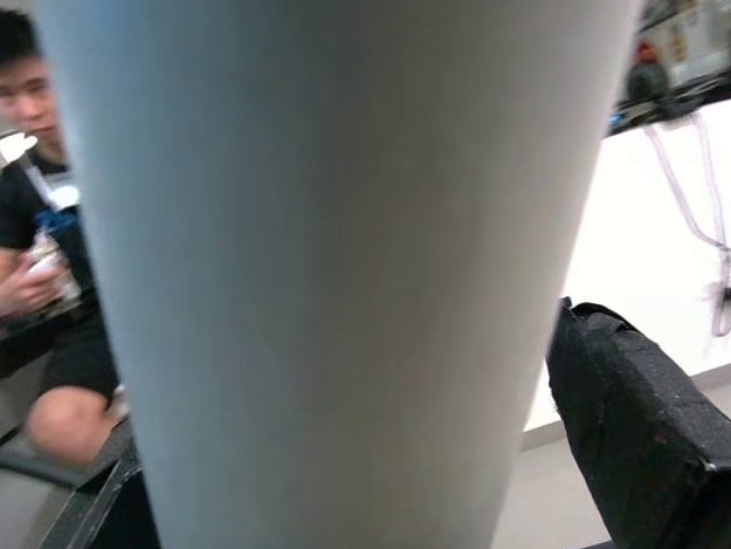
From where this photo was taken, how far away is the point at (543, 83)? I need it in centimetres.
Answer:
4.4
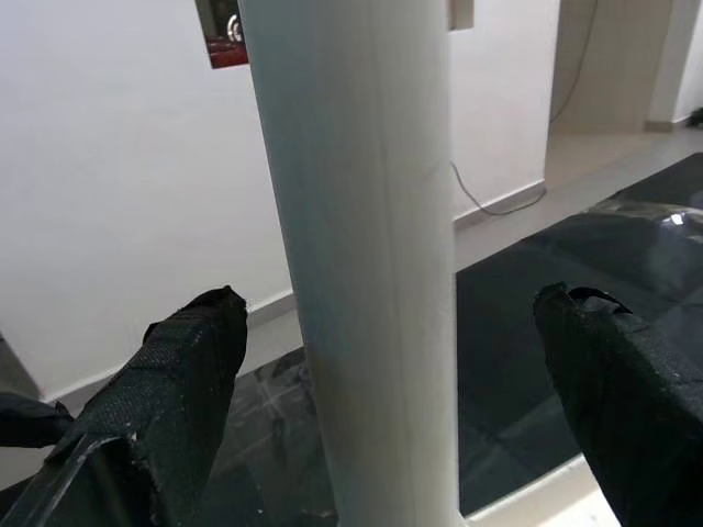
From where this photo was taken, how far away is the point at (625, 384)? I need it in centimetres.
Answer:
6.9
